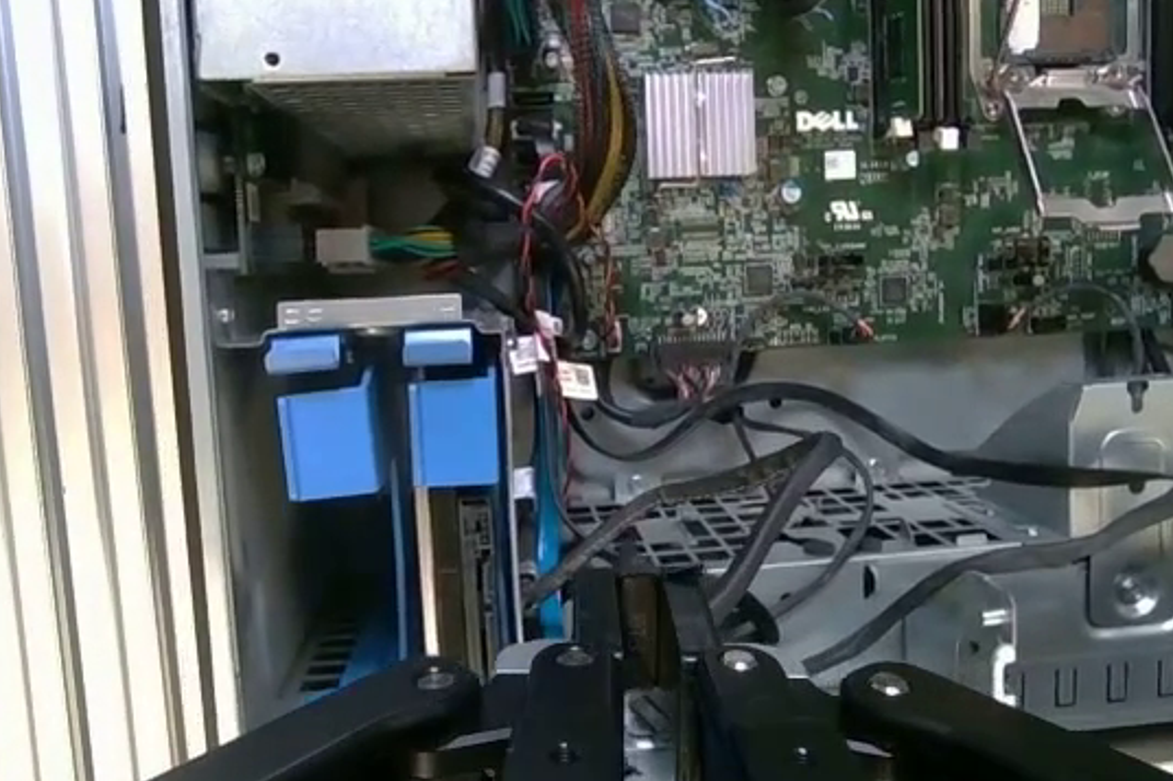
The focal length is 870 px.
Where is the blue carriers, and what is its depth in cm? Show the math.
Location: (362, 427)
Endpoints: (314, 335), (336, 497)
Apparent span = √((336 − 314)² + (497 − 335)²) = 163 px
Real span ≈ 4.0 cm
Depth = focal length × real span / apparent span = 870 × 4.0 / 163 = 21.3 cm
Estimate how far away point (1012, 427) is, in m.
0.32
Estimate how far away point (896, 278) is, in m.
0.36
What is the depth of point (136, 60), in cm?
34.2
